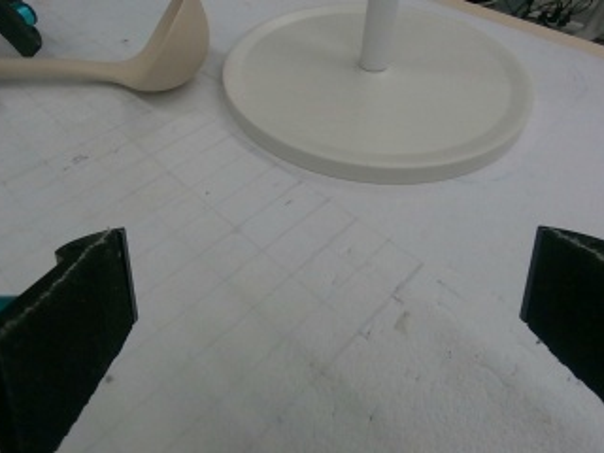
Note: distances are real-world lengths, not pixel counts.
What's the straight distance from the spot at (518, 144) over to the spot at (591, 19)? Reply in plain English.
Somewhere around 186.2 centimeters.

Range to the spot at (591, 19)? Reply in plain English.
163.4 centimeters.

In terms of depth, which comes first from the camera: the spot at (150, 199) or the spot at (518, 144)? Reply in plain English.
The spot at (150, 199), it seems.

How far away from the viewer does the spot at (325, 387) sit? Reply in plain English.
Close to 15.1 centimeters.

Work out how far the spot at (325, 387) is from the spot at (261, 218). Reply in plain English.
I get 8.7 centimeters.

